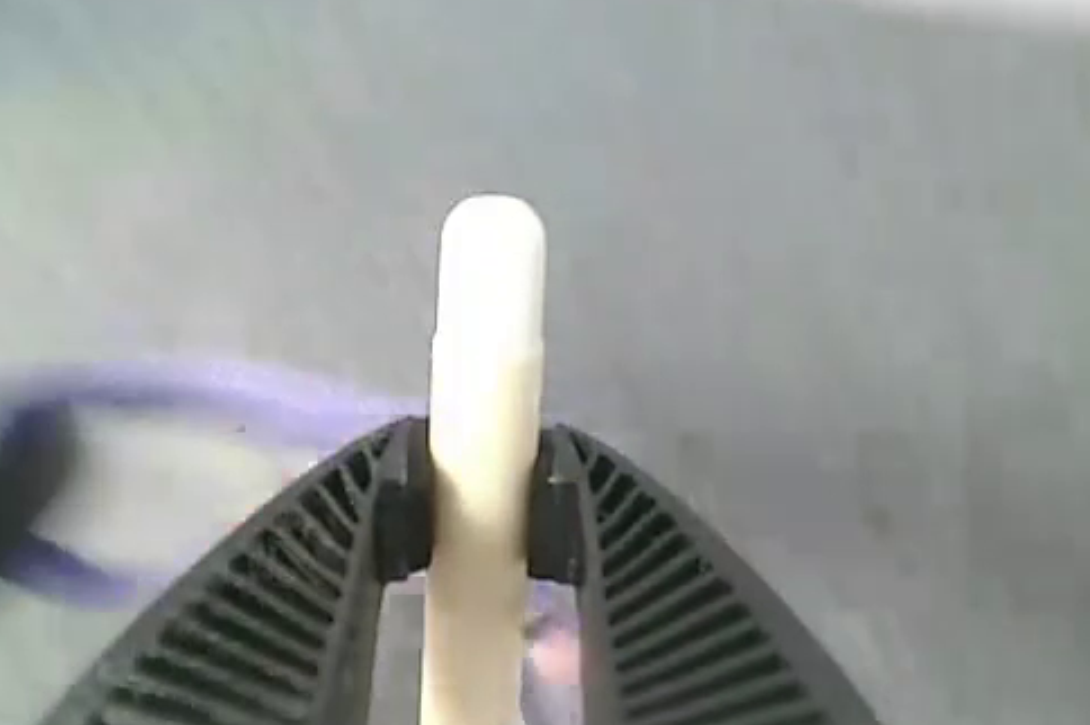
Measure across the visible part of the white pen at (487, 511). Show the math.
Actual size ≈ 1.1 cm
Endpoints: (434, 510), (526, 513)
Apparent size = √((526 - 434)² + (513 - 510)²) = 92 px
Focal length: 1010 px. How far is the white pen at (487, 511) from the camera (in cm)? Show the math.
Distance = focal length · actual size / apparent size = 1010 · 1.1 / 92 = 12.1 cm
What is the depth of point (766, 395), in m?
0.399
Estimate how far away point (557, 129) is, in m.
0.481
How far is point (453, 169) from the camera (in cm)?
47.5
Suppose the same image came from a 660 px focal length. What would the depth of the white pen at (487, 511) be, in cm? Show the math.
Distance = focal length · actual size / apparent size = 660 · 1.1 / 92 = 7.9 cm
